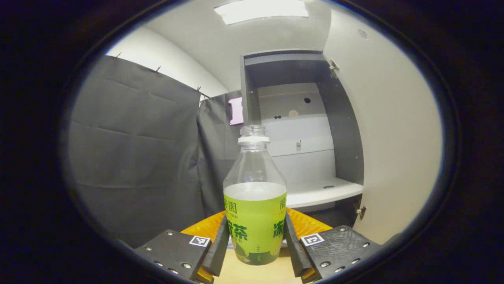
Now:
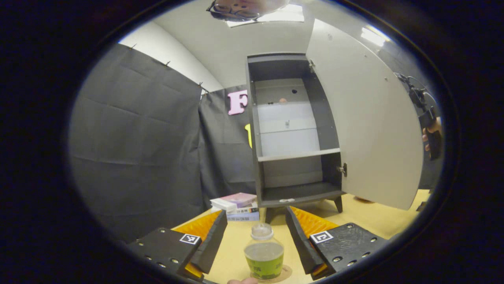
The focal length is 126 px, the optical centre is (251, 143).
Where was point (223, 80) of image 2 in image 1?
[226, 82]
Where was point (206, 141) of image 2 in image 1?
[206, 156]
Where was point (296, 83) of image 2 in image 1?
[309, 89]
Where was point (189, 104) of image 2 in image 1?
[185, 114]
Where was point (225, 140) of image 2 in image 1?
[226, 155]
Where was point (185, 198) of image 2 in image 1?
[186, 217]
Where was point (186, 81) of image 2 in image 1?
[181, 87]
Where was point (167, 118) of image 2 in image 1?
[161, 133]
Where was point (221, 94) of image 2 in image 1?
[222, 100]
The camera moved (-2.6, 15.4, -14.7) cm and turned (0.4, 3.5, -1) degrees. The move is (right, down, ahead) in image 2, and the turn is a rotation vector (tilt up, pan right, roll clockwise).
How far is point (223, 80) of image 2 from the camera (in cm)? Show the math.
Same point in image 1: (226, 82)
Lens distortion: too large to triangulate
Estimated depth ≈ 275.6 cm
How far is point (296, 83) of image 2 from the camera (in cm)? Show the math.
Same point in image 1: (309, 89)
Lens distortion: too large to triangulate
Estimated depth ≈ 80.7 cm
